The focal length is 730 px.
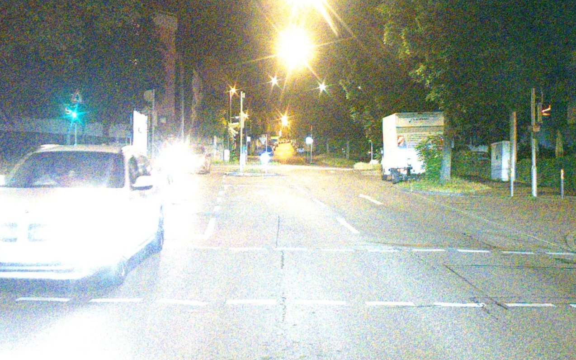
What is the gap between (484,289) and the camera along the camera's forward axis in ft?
27.0

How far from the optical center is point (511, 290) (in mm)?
8169

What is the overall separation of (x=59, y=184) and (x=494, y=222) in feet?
32.0

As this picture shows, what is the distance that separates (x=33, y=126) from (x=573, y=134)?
129ft

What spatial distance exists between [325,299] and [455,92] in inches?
806

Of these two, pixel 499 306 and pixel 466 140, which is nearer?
pixel 499 306

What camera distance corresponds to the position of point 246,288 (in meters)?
8.13

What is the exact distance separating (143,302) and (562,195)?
19145mm

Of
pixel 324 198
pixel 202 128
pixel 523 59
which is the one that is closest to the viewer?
pixel 324 198

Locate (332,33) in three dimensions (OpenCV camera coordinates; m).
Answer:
(2.73, -8.63, 44.75)

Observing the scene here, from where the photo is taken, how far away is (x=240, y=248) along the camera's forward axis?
11.4 m

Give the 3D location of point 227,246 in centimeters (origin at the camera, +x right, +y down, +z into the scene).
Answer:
(-97, 101, 1182)

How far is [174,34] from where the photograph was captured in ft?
239

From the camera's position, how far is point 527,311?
23.5 ft

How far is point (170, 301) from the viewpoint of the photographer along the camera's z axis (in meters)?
7.45

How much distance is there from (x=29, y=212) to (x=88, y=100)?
40517mm

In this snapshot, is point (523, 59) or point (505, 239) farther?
point (523, 59)

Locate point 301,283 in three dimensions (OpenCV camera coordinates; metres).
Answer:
(0.16, 1.13, 8.45)

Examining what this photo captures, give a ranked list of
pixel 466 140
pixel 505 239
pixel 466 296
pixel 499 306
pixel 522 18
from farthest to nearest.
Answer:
pixel 466 140 > pixel 522 18 > pixel 505 239 > pixel 466 296 > pixel 499 306

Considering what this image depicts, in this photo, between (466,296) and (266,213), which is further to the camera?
(266,213)

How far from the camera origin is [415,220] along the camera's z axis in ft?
54.0

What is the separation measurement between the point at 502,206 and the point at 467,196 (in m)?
4.00

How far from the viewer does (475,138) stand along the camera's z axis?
62028mm
